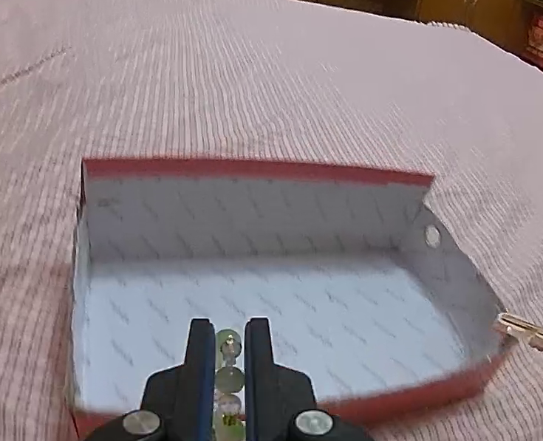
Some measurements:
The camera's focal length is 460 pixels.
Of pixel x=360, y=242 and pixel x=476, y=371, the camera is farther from pixel x=360, y=242.
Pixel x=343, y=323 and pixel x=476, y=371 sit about 10.4cm from each other.
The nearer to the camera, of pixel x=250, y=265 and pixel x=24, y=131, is pixel x=250, y=265.
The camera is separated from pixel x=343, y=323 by 31.8cm.
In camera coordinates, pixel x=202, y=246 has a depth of 34.5cm.
